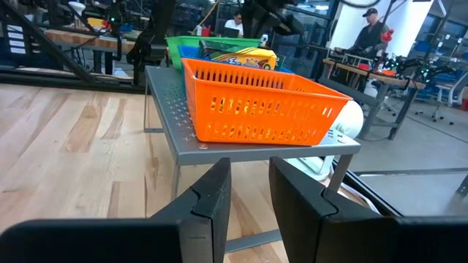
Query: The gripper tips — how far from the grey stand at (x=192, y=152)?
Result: 9.7 cm
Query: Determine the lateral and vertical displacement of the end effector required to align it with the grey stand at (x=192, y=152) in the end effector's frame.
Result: 4.4 cm left, then 3.0 cm down
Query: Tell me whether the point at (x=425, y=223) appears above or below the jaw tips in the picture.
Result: below
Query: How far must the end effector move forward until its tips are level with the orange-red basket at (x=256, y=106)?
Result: 10.6 cm
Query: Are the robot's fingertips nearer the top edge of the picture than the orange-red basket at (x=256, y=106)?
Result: no
